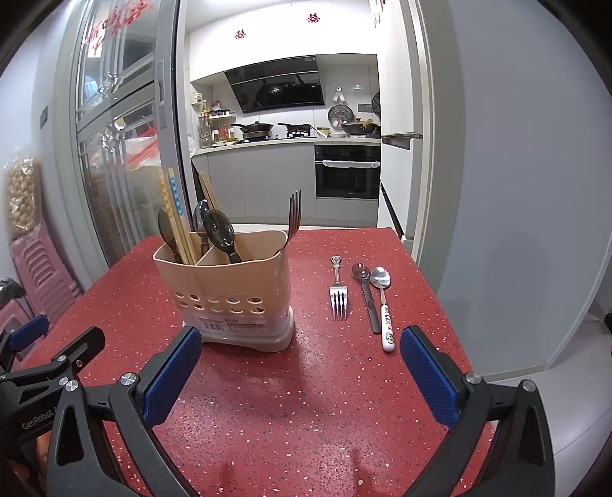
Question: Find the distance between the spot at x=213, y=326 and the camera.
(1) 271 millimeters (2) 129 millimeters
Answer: 1

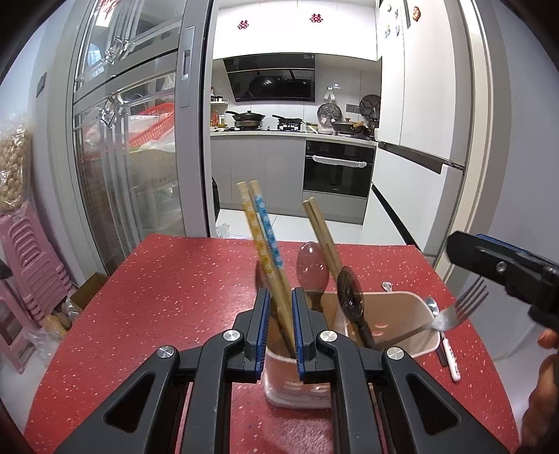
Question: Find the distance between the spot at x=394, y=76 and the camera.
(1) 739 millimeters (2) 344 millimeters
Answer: 1

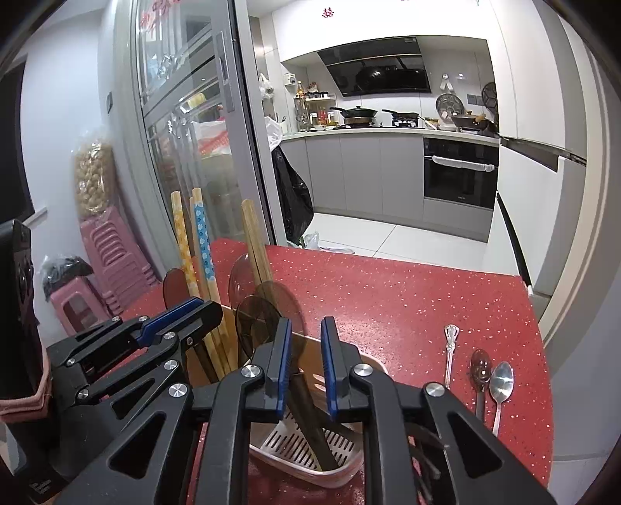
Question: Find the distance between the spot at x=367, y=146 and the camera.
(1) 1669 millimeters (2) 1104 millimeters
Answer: 1

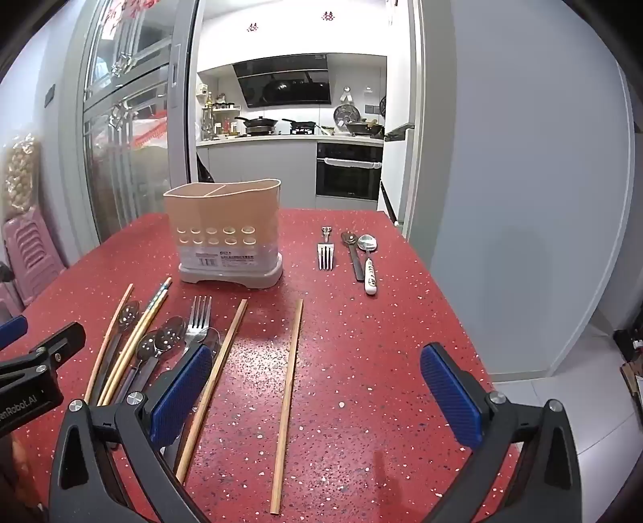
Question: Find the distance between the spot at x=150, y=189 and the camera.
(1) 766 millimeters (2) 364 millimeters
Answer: 1

